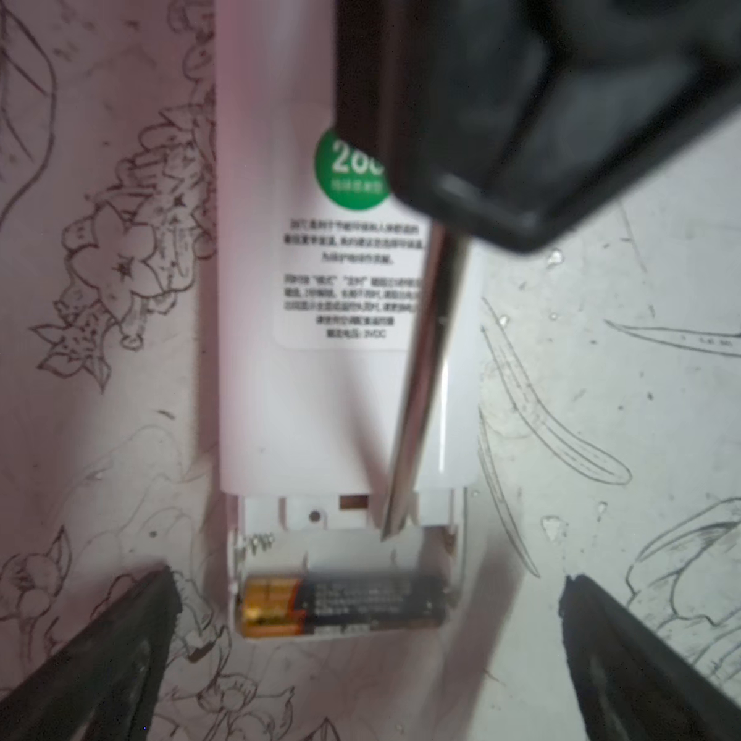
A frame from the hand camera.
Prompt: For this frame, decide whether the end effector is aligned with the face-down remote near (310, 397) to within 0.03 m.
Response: no

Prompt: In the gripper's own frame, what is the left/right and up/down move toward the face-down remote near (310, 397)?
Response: left: 0.010 m, up: 0.046 m

